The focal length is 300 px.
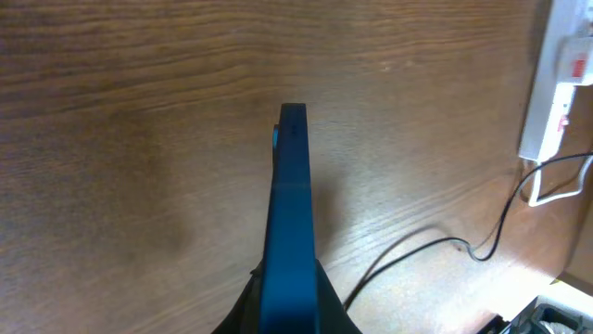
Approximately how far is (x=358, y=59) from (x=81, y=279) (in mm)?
225

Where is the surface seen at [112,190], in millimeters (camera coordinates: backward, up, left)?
(-162, -12, 100)

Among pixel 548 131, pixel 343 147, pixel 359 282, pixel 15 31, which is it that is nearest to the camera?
pixel 15 31

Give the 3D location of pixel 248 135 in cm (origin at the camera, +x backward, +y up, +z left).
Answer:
(-19.4, 2.0, 3.1)

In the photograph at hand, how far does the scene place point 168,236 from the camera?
18.5cm

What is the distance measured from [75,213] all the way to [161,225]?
4.4 centimetres

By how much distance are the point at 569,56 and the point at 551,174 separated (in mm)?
245

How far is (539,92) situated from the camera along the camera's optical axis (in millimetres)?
369

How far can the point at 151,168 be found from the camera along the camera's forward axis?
169 mm

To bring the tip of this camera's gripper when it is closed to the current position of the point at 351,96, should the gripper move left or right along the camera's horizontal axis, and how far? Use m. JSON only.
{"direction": "right", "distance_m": 0.042}

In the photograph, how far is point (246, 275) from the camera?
0.225 metres

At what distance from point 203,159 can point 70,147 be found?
6.6 centimetres

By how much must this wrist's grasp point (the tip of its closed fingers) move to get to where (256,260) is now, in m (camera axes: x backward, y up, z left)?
(-0.131, -0.036, 0.030)

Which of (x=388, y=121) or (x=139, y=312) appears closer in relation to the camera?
(x=139, y=312)

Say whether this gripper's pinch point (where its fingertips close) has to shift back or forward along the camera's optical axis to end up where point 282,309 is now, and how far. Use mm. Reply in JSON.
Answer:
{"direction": "back", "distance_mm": 30}

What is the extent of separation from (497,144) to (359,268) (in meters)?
0.236

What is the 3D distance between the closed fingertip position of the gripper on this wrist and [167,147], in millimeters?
114

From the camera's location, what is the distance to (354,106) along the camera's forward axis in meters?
0.233

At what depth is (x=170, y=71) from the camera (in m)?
0.160

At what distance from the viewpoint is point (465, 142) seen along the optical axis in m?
0.329

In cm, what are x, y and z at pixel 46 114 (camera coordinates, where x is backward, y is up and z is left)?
(-13.9, 2.5, 11.6)

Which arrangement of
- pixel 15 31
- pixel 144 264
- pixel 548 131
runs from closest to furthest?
1. pixel 15 31
2. pixel 144 264
3. pixel 548 131

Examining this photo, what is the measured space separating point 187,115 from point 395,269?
271mm

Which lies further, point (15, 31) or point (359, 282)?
point (359, 282)

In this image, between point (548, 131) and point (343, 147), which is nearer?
point (343, 147)

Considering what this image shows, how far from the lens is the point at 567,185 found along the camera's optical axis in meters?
0.552

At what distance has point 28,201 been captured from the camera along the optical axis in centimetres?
14.4
